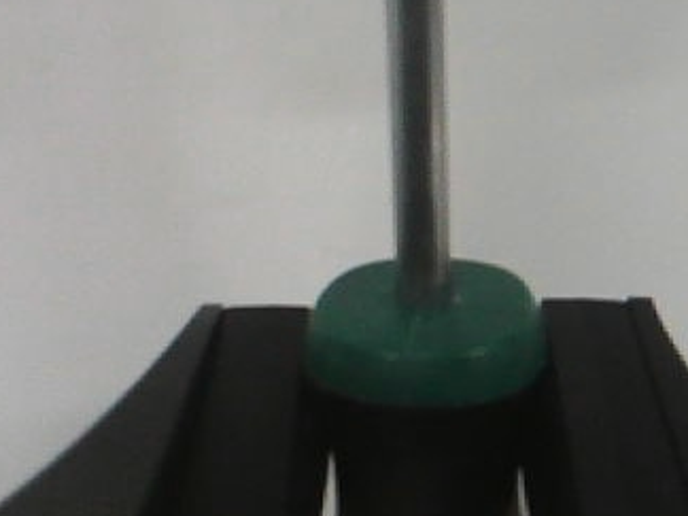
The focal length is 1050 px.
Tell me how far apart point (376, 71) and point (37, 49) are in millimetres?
50

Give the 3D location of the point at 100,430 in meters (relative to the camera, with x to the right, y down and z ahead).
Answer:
(-0.020, 0.014, 0.091)

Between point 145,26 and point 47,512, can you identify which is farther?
point 145,26

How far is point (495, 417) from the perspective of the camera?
0.10 meters

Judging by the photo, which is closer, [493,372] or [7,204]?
[493,372]

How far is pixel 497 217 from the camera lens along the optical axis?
162 mm

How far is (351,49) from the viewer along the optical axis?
0.15m

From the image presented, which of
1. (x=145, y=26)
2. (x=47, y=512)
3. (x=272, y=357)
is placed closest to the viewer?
(x=47, y=512)

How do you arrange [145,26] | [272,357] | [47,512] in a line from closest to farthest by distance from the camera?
[47,512], [272,357], [145,26]

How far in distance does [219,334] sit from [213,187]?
2.19 inches

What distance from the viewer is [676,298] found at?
0.545ft

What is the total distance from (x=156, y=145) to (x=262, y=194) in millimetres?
17

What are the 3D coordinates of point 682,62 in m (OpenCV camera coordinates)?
(0.052, -0.030, 0.157)

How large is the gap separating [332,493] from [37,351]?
73mm

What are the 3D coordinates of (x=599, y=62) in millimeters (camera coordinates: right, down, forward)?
(39, -30, 157)

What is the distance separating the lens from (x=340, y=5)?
15.3 cm

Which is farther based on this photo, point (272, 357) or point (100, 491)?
point (272, 357)

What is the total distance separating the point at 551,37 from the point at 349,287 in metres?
0.07

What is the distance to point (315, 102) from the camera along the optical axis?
0.516 feet

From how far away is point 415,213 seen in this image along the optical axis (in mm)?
99

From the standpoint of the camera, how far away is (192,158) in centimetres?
15.9

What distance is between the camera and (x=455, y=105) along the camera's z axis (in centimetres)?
15.8

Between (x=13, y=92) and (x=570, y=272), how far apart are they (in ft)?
0.29
